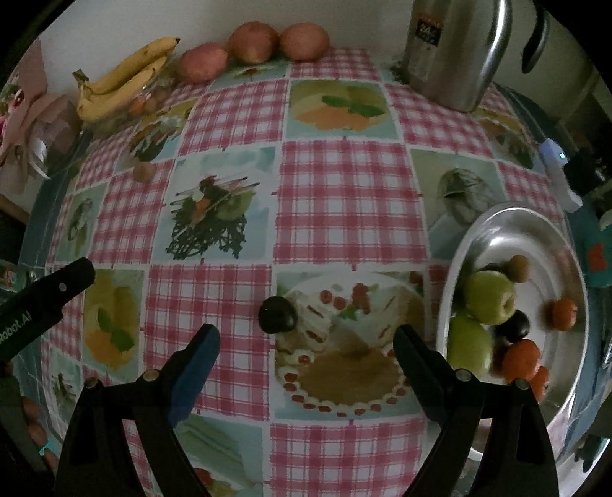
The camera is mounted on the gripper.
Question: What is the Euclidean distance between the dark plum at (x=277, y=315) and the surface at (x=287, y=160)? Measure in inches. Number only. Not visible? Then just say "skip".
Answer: 5.5

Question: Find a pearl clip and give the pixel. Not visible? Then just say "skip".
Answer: skip

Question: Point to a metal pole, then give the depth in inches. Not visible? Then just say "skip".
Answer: skip

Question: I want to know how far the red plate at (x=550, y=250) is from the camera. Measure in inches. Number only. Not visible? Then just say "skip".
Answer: skip

